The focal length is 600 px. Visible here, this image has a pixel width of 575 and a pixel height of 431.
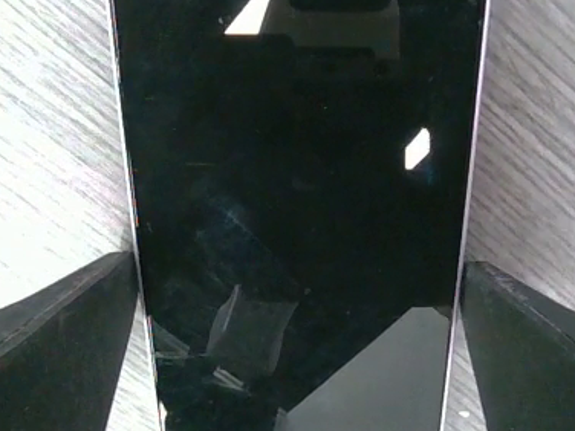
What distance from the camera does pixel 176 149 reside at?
13.2 cm

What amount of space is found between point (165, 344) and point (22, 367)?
62 mm

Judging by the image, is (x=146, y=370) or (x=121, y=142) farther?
(x=146, y=370)

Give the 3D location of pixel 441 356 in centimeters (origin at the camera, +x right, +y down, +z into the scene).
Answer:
(3.9, 3.6, 15.2)

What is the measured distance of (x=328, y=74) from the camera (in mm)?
123

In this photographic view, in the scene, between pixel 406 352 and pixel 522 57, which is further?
pixel 406 352

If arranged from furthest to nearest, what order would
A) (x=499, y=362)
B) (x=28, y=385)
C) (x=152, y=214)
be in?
(x=152, y=214), (x=499, y=362), (x=28, y=385)

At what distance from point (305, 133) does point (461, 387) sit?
0.278ft

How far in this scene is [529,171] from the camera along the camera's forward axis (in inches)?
5.44

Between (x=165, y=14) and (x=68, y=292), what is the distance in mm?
58

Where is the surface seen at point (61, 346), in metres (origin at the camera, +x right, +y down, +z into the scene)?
(-0.040, 0.023, 0.107)

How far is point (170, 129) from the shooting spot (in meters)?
0.130

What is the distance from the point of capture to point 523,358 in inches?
4.14

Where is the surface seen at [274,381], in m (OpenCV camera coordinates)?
(-0.003, 0.043, 0.156)

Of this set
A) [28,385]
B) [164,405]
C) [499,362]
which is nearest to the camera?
[28,385]

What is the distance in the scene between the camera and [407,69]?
0.123 meters

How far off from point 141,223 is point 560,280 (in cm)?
10.4

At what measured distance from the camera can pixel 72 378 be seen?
112 mm

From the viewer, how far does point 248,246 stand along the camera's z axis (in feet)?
0.462

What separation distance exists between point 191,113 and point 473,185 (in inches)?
2.64

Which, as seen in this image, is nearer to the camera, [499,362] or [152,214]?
[499,362]

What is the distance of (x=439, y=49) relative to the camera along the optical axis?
0.121 metres

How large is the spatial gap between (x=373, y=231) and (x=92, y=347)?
0.214 feet
